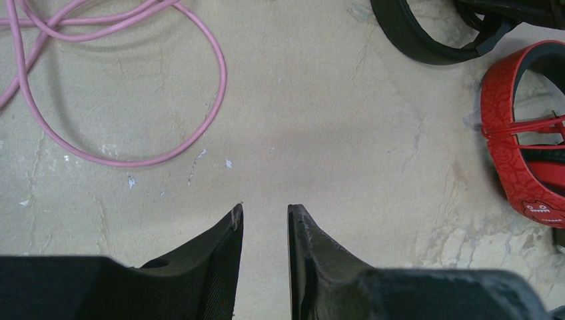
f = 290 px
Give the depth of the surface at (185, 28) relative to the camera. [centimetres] approximately 21.6 centimetres
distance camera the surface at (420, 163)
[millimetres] approximately 289 millimetres
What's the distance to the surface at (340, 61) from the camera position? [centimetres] approximately 25.8 centimetres
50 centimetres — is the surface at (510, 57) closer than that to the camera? yes
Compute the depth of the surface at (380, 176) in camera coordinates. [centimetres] approximately 27.4 centimetres
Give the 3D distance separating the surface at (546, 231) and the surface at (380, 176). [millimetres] approximately 259 millimetres
